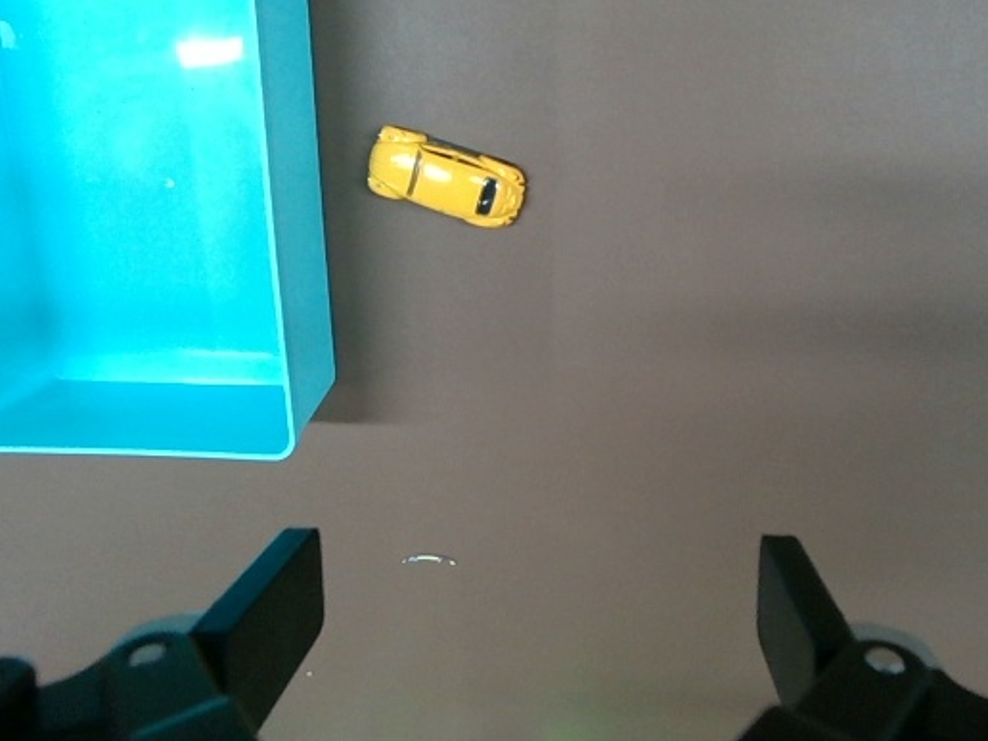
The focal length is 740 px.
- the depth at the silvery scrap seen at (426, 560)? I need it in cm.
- Roughly 59.5 cm.
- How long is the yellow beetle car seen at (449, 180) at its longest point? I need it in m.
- Best guess, 0.107 m.
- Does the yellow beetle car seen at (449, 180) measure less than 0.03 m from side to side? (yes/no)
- no
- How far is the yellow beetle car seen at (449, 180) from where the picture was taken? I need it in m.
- Roughly 0.487 m from the viewpoint.
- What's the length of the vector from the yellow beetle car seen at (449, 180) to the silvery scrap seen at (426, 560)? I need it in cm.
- I get 31.0 cm.
